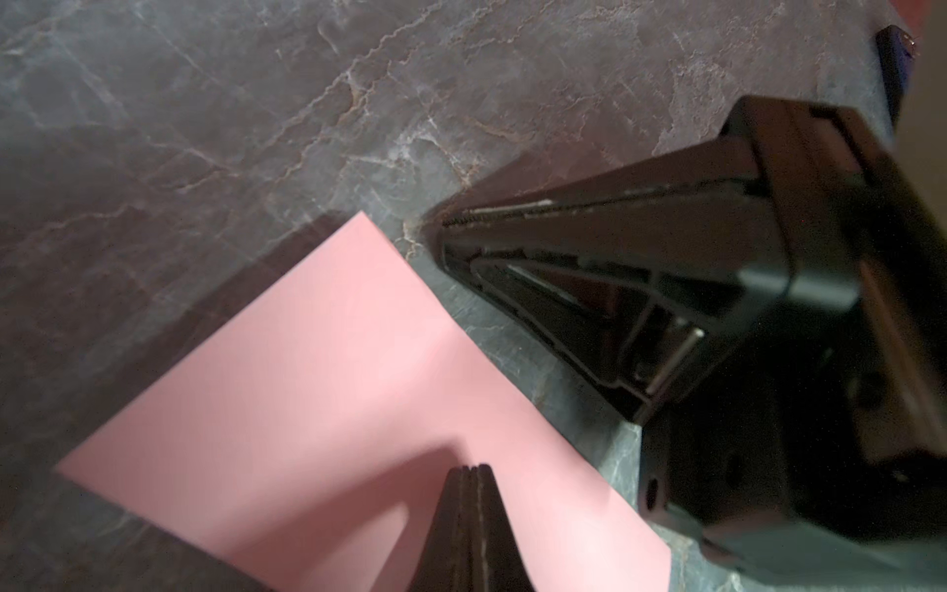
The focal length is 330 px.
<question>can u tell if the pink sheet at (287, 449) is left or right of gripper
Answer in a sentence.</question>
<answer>To grasp the pink sheet at (287, 449), the jaws have to slide left.</answer>
